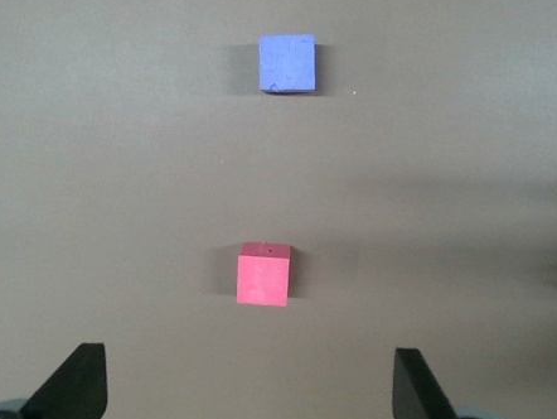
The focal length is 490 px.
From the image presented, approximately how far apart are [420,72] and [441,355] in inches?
14.39

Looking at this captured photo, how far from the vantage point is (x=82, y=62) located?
592mm

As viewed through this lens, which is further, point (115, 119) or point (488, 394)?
point (488, 394)

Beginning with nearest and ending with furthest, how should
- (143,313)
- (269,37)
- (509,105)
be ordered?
(269,37), (509,105), (143,313)

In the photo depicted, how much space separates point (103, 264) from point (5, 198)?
0.151 meters

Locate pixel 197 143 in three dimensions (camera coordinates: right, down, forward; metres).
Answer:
(-0.101, -0.083, 0.607)

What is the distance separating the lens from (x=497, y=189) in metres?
0.604

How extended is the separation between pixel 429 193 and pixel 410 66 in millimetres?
158

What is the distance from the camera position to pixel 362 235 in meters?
0.621

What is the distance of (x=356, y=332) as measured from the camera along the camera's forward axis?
2.120 feet

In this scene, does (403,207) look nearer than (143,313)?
Yes

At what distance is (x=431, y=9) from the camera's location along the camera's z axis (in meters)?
0.566

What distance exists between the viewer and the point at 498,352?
64.5 cm

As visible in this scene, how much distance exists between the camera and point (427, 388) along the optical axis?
0.126m

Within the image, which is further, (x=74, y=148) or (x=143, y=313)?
(x=143, y=313)

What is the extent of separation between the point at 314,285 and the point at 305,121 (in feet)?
0.689

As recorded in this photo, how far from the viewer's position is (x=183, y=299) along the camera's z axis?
0.647 m

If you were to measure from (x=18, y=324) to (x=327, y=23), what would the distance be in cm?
56.3

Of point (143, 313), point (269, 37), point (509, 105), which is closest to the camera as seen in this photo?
point (269, 37)

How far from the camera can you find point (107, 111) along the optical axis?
1.978ft

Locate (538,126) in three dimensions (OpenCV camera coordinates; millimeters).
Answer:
(318, -101, 588)

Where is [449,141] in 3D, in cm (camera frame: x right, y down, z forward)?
(21.0, -8.3, 59.5)

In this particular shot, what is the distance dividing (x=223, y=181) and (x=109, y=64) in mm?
199
